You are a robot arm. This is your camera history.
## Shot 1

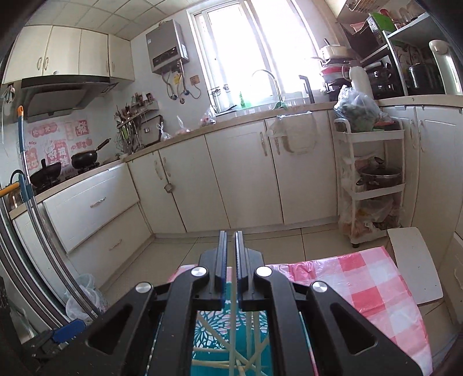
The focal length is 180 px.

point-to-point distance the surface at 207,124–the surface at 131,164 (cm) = 68
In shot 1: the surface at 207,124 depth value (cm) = 129
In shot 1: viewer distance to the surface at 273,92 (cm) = 135
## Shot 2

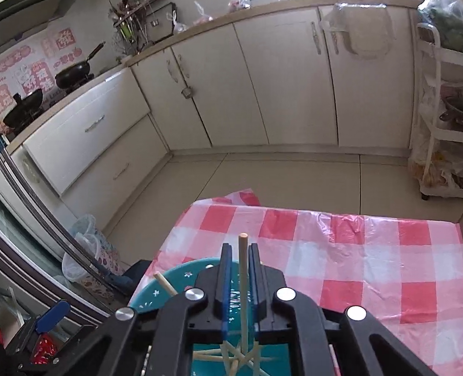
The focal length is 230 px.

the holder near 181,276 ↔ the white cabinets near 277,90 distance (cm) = 97
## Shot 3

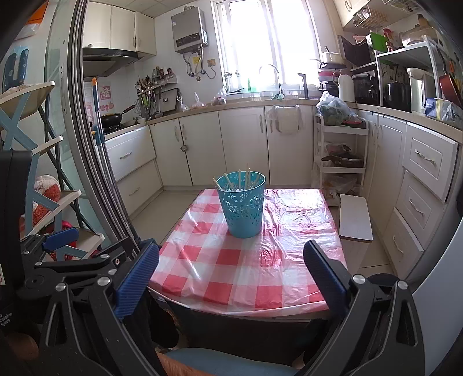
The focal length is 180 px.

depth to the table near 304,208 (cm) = 57
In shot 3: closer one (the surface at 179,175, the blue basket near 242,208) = blue basket near 242,208
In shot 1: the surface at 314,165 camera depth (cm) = 92
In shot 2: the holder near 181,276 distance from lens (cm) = 16
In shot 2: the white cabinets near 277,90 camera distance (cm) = 95
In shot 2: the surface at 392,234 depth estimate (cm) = 26
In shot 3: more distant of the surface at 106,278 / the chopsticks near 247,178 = chopsticks near 247,178
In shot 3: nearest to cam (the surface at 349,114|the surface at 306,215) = surface at 306,215
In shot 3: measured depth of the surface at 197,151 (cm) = 152
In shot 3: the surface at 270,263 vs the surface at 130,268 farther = surface at 270,263
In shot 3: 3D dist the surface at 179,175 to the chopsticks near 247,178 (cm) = 132
